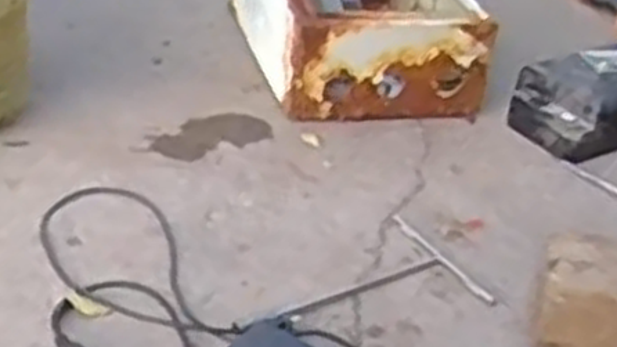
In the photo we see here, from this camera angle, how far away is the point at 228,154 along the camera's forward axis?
4.542ft

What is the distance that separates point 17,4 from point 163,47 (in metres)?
0.316

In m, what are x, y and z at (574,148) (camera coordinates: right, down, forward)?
(0.367, -0.035, 1.454)

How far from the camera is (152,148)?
4.511 ft

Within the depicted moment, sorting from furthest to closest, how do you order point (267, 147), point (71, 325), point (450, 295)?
point (267, 147)
point (450, 295)
point (71, 325)

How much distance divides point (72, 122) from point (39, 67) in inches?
5.12

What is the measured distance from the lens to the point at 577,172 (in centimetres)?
144.1

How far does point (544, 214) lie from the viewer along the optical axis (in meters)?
1.375

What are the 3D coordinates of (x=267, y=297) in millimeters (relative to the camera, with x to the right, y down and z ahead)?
(-46, 137, 1163)

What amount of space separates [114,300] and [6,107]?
0.366 meters

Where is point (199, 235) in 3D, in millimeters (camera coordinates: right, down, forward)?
(-130, 74, 1245)

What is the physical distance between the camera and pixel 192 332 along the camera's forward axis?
1100 mm

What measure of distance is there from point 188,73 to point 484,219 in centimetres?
48.2

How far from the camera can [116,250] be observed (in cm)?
119.8

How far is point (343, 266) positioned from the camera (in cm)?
121.1

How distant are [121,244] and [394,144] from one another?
433 mm

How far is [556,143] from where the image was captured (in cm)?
145.0

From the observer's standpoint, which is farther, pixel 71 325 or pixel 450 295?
pixel 450 295

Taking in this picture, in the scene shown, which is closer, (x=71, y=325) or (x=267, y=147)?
(x=71, y=325)

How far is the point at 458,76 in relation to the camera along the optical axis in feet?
4.810

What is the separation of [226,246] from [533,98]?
0.527m

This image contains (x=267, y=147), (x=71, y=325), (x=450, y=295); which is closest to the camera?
(x=71, y=325)
